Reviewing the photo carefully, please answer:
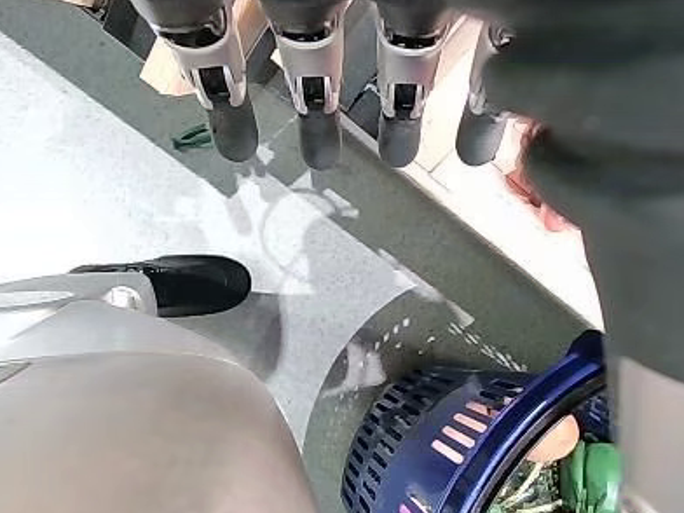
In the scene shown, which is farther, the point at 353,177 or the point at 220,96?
the point at 353,177

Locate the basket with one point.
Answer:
[435,440]

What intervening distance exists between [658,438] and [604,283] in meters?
0.020

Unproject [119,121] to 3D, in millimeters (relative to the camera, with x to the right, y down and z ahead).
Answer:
(-249, -151, 631)

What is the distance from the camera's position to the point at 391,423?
21.94 inches

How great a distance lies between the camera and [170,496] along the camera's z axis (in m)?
0.135

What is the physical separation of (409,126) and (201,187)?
51.5 centimetres

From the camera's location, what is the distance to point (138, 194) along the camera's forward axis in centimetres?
63.4

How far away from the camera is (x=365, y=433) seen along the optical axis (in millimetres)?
610

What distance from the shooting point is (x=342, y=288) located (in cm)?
69.6

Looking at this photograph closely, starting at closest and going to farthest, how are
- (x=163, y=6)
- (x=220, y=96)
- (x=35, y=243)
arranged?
1. (x=163, y=6)
2. (x=220, y=96)
3. (x=35, y=243)

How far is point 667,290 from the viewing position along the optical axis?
0.174 feet

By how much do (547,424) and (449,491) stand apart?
83 millimetres

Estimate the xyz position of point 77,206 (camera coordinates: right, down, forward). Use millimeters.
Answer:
(-291, -54, 618)

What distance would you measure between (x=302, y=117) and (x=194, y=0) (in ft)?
0.262

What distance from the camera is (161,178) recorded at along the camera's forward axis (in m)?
0.640

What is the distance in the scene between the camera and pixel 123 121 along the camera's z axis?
0.632 metres

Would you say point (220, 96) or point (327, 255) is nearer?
point (220, 96)
